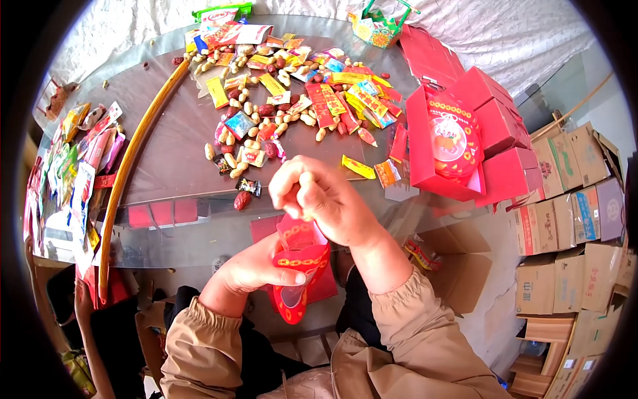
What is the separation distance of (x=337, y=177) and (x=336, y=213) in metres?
0.034

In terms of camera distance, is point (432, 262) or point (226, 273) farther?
point (432, 262)

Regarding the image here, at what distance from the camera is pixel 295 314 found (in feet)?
0.963

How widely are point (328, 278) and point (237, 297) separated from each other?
0.346 m

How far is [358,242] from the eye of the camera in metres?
0.217

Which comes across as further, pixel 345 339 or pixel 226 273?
pixel 345 339

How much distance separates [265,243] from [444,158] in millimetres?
430

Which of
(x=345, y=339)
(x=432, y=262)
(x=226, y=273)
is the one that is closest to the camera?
(x=226, y=273)

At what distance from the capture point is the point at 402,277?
25.1 cm

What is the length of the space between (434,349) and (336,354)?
0.197 m

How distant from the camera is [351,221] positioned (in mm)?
202

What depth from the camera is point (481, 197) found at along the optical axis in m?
0.435

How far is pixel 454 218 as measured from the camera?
0.679m

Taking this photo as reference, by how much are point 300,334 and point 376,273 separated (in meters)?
0.699

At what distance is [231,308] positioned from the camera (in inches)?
9.44

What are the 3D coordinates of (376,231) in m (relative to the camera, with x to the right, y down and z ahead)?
(0.051, 0.032, 0.225)

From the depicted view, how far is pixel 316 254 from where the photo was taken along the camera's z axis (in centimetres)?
23.9

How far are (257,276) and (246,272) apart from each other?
0.018m

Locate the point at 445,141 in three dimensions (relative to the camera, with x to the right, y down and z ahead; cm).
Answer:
(27.8, -14.8, 42.5)

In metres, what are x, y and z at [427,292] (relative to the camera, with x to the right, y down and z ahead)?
(0.140, 0.130, 0.253)

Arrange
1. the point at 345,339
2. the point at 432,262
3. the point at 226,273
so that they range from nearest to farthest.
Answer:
1. the point at 226,273
2. the point at 345,339
3. the point at 432,262

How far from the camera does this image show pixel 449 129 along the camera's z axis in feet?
1.357
